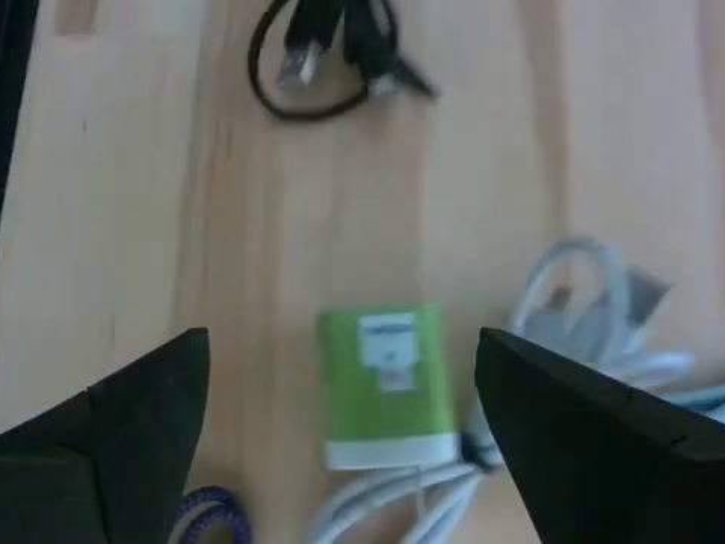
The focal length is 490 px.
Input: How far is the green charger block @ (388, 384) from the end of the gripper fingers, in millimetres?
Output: 14
